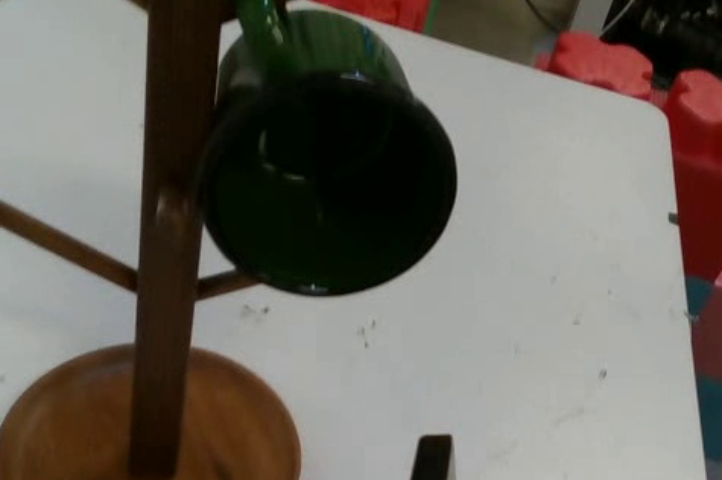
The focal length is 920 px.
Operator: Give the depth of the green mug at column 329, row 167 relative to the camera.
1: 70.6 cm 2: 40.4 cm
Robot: 2
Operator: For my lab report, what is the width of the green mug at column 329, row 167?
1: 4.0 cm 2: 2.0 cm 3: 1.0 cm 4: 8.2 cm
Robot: 4
